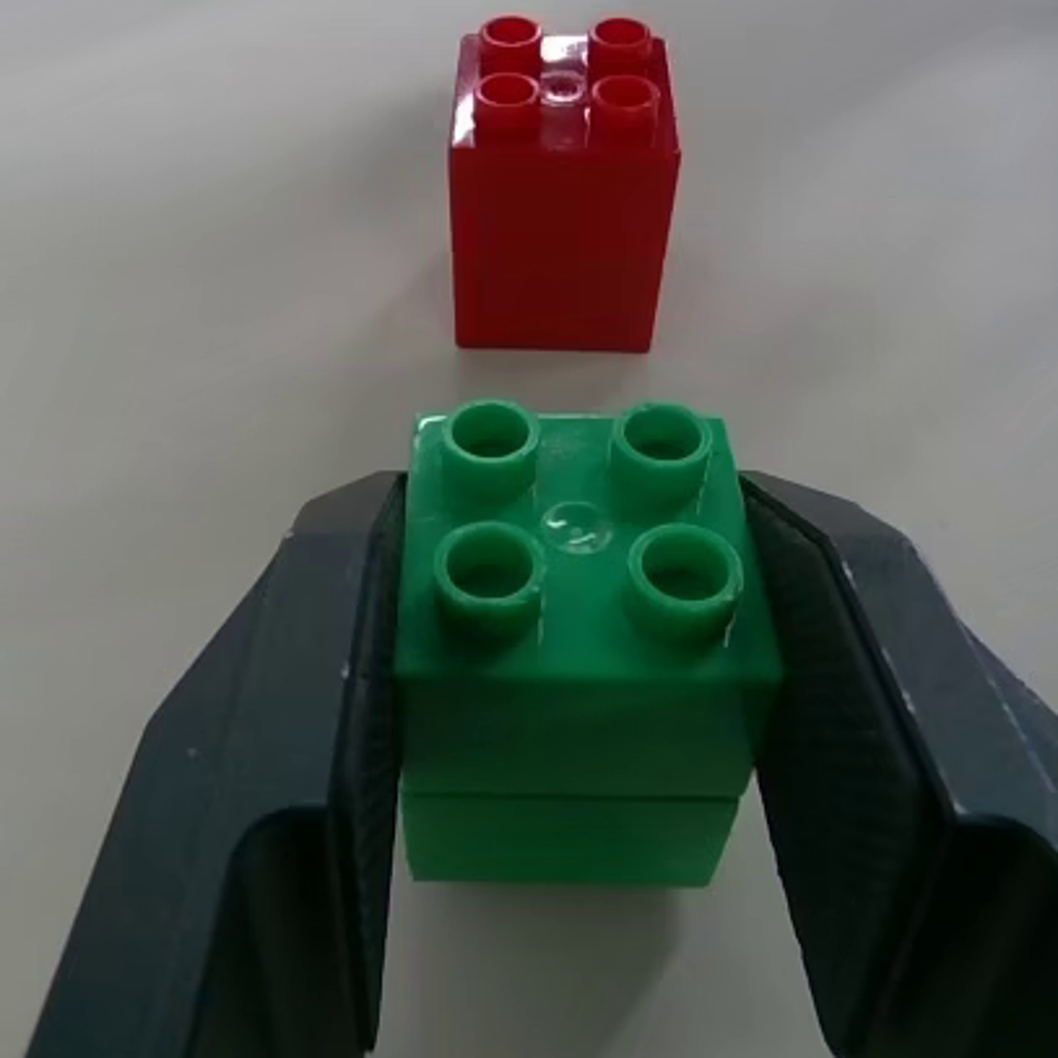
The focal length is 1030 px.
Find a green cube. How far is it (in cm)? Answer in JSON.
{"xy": [567, 593], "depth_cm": 8.1}
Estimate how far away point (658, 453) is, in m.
0.095
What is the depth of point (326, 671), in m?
0.065
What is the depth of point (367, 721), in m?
0.066
